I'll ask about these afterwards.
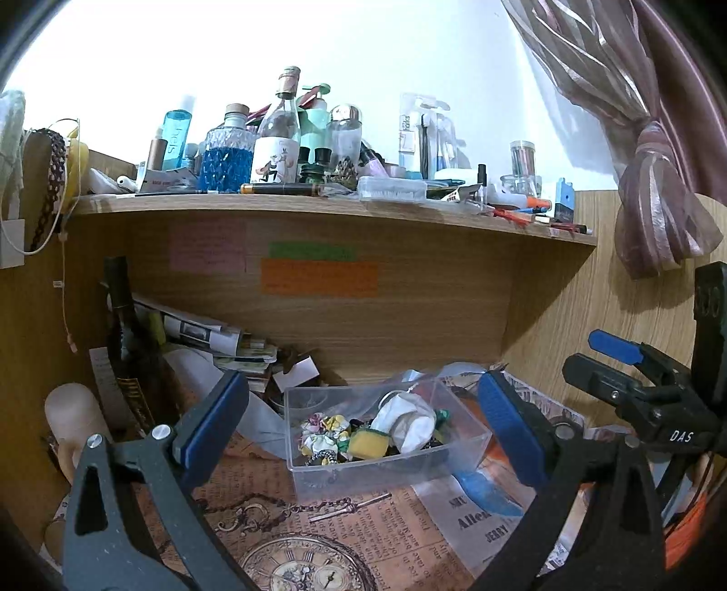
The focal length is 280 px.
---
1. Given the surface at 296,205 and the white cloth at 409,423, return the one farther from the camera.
white cloth at 409,423
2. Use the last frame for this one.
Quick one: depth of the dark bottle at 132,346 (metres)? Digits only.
0.228
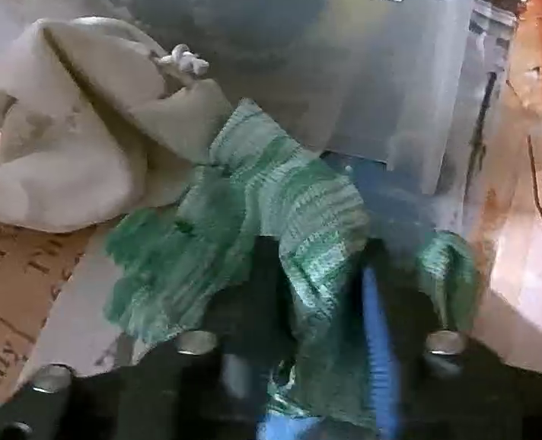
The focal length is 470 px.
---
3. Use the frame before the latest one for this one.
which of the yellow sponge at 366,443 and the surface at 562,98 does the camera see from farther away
surface at 562,98
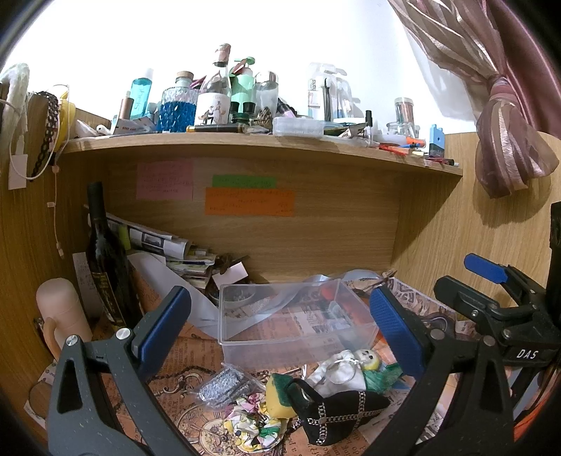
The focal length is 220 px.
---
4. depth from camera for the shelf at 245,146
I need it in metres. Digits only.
0.264
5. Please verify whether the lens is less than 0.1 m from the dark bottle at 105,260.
No.
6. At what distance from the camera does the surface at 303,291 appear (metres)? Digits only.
0.444
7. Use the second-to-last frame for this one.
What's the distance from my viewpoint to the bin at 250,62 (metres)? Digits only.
0.130
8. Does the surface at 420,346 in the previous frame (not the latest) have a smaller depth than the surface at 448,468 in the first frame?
Yes.
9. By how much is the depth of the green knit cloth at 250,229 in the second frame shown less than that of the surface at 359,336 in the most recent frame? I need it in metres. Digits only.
0.181
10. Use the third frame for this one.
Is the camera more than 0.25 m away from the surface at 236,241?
Yes.
